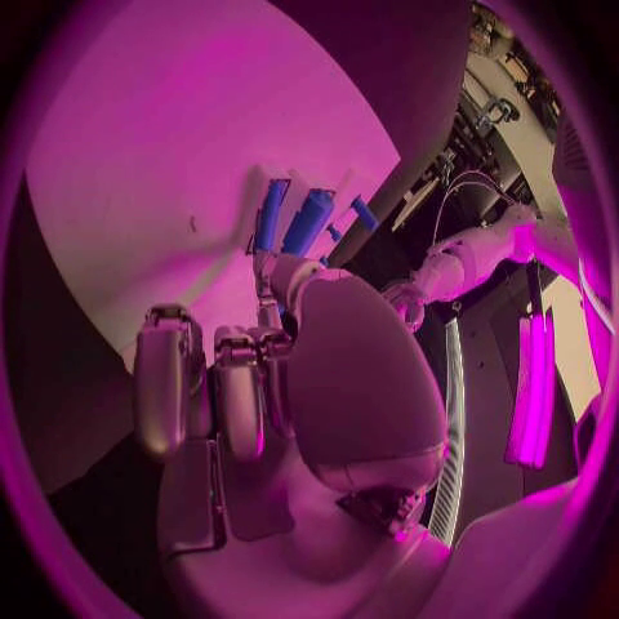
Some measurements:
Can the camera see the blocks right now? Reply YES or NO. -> YES.
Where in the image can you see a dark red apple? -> Dark red apple not visible.
